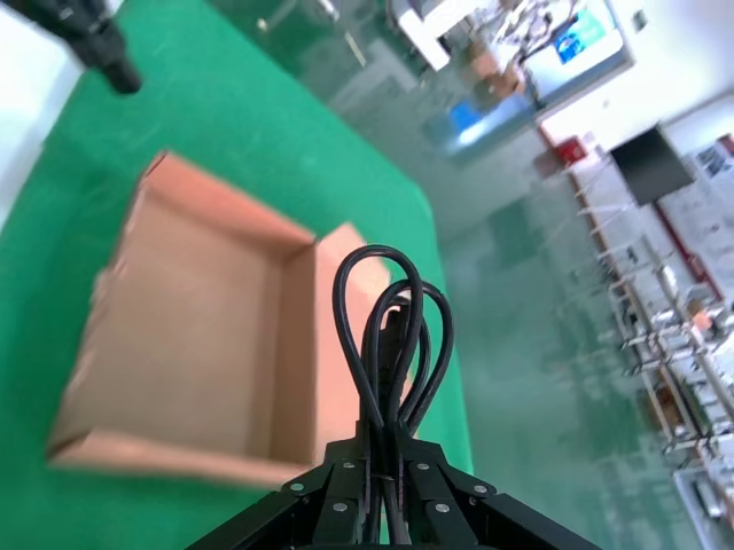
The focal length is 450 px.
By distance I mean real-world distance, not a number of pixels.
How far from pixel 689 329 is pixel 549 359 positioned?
1.991 metres

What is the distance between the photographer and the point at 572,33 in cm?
511.9

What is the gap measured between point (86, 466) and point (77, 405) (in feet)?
0.133

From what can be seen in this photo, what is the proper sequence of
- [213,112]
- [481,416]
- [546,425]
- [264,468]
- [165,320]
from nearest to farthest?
[264,468] → [165,320] → [213,112] → [481,416] → [546,425]

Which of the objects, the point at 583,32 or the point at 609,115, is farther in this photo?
the point at 609,115

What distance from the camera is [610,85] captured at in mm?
5292

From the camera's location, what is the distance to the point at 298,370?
0.414m

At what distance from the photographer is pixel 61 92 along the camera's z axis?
1.290ft

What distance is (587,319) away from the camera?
13.570 feet

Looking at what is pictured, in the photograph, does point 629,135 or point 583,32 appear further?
point 629,135

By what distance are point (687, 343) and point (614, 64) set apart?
324.0cm

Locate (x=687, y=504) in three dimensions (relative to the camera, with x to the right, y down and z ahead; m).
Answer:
(2.595, 1.859, 3.623)

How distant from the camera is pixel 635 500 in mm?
2978

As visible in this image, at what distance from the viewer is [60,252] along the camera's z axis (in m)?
0.331

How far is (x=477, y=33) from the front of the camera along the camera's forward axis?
484.6 centimetres

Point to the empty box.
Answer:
(196, 332)

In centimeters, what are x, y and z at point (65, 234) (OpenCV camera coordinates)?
(-23.2, -3.3, 34.0)

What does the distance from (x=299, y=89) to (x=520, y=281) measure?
9.657 feet
